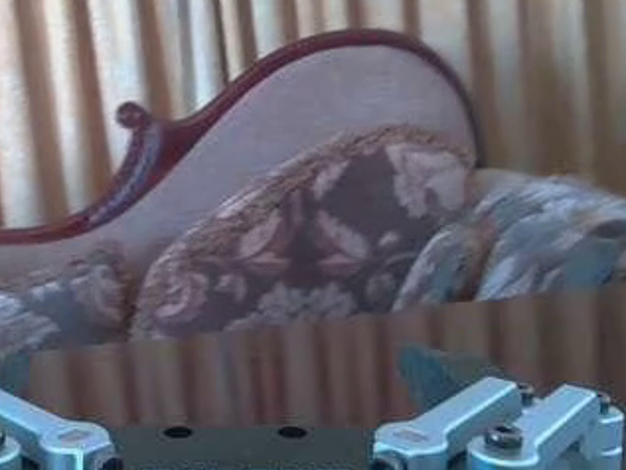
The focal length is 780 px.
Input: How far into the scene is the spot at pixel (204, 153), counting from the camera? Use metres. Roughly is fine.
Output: 1.8 meters.
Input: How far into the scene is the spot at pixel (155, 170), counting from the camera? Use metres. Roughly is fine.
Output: 1.8 meters.
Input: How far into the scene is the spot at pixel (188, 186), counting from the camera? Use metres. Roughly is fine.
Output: 1.8 meters.
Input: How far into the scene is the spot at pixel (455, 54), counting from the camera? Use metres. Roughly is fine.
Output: 2.4 meters.
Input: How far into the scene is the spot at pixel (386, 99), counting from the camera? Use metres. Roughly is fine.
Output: 1.8 meters.
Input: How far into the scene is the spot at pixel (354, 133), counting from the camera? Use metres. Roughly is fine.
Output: 1.6 meters.
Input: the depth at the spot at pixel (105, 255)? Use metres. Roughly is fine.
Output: 1.6 meters.
